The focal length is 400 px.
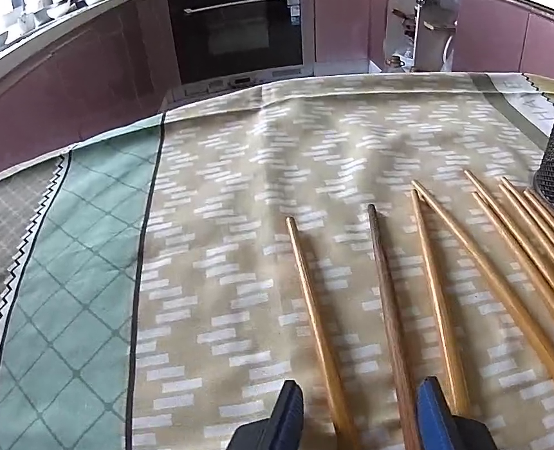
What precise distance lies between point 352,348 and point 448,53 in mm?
1640

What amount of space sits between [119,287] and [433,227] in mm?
159

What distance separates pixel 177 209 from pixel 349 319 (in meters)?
0.122

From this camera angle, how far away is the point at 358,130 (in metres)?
0.268

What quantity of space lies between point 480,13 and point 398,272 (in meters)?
1.301

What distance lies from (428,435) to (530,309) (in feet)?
0.302

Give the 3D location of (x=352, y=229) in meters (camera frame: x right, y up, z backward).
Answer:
(0.037, -0.002, -0.193)

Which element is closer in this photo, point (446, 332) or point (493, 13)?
point (446, 332)

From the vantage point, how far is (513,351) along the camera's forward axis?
129 mm

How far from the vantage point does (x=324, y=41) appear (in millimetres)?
2264

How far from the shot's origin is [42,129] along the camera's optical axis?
81.7cm

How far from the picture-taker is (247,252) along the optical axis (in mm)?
189

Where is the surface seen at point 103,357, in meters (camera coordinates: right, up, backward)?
(-0.078, -0.053, -0.154)

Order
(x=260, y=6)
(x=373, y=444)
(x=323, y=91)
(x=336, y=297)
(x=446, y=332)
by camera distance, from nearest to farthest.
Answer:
(x=373, y=444)
(x=446, y=332)
(x=336, y=297)
(x=323, y=91)
(x=260, y=6)

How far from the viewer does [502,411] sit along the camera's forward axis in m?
0.112

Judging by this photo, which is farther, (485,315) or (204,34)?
(204,34)

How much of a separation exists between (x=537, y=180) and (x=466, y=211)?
62 mm

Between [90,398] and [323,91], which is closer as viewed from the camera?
[90,398]

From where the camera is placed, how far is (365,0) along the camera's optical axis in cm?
209.1

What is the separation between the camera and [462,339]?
138mm

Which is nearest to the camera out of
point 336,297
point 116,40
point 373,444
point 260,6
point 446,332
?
point 373,444

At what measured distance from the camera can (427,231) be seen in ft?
0.593

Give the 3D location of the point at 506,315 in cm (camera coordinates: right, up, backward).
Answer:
(9.5, -3.6, -14.2)
